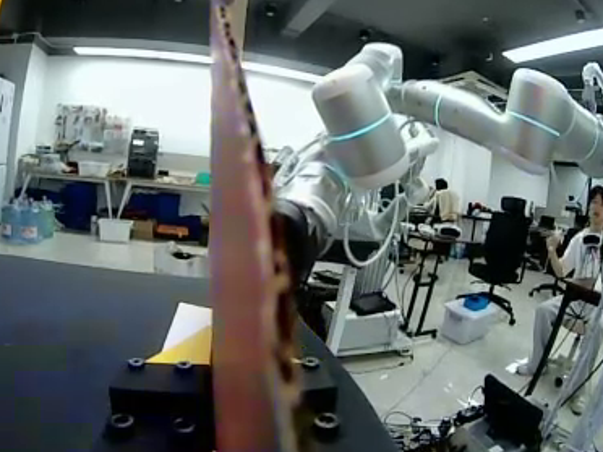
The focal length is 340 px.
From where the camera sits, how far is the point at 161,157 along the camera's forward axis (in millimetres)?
4385

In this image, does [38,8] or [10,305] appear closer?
[10,305]

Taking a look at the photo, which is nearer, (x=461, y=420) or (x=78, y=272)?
(x=78, y=272)

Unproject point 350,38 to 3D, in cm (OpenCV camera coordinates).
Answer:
(87.9, -280.2, 462.6)

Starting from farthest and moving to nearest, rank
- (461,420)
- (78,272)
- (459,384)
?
(459,384) → (461,420) → (78,272)

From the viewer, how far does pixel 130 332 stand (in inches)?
16.23

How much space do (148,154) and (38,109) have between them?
1.992 meters

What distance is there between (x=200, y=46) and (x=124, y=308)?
450.4 centimetres

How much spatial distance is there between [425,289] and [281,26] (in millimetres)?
3764

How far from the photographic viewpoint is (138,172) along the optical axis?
3957mm

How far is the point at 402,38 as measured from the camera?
4.403 meters

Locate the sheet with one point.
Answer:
(245, 279)

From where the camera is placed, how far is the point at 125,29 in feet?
11.946

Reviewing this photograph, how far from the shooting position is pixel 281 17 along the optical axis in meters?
4.102

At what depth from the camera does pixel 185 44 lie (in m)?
3.955

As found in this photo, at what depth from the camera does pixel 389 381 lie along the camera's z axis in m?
1.717

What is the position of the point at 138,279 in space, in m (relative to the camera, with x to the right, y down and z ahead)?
(-0.319, 0.111, 0.621)

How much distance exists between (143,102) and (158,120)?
35.7 centimetres
